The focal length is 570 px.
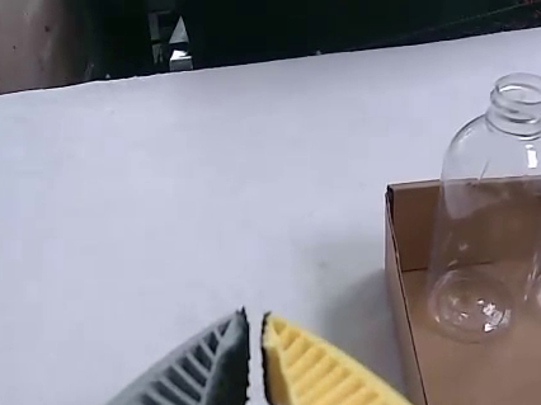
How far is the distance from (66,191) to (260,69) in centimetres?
17.5

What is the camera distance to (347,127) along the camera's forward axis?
0.372m

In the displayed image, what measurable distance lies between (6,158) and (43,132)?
0.105 feet

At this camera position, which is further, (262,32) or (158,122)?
(262,32)

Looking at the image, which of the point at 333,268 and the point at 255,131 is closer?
the point at 333,268

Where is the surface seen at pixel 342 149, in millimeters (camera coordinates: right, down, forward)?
(45, -33, 355)

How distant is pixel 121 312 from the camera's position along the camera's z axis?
10.82 inches

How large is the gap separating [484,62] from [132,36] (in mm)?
1500

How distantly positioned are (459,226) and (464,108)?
190 millimetres

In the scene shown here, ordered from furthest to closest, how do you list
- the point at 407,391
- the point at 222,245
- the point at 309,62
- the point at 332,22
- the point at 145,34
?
1. the point at 145,34
2. the point at 332,22
3. the point at 309,62
4. the point at 222,245
5. the point at 407,391

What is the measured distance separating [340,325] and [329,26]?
1.398ft

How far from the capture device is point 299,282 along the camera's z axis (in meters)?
0.276

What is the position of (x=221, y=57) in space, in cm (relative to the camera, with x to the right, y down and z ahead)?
(-5.5, -16.4, 65.9)

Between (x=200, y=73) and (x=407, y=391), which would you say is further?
(x=200, y=73)

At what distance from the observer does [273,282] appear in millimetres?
278

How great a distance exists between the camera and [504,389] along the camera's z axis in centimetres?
22.3

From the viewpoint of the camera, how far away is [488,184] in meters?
0.189

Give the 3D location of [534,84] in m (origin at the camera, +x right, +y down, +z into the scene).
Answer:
(0.082, -0.037, 0.179)

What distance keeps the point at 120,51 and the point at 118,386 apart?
1587 millimetres

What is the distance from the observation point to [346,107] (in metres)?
0.390

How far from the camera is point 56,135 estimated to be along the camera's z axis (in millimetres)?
400

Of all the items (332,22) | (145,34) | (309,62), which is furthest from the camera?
(145,34)

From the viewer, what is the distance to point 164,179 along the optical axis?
13.82 inches
